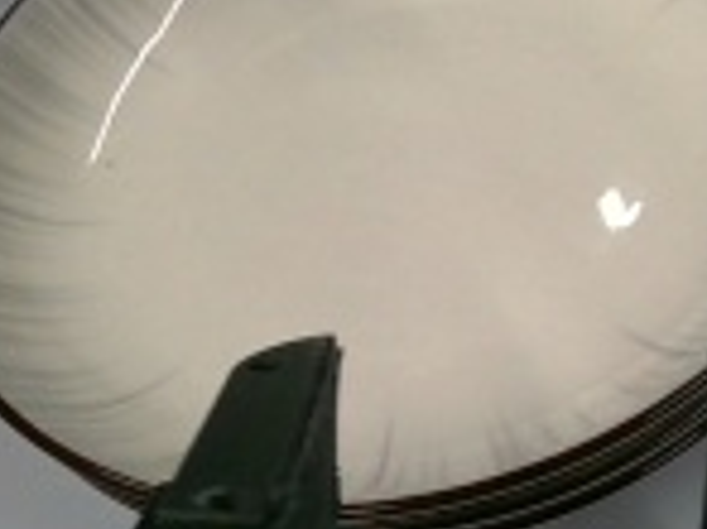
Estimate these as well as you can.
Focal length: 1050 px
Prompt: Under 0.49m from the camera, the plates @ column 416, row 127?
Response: yes

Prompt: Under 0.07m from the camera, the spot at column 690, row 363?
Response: no

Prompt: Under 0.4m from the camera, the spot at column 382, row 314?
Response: yes

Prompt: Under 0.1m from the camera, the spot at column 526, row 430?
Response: no

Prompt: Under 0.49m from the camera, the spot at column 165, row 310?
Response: yes

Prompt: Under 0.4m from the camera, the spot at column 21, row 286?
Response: yes

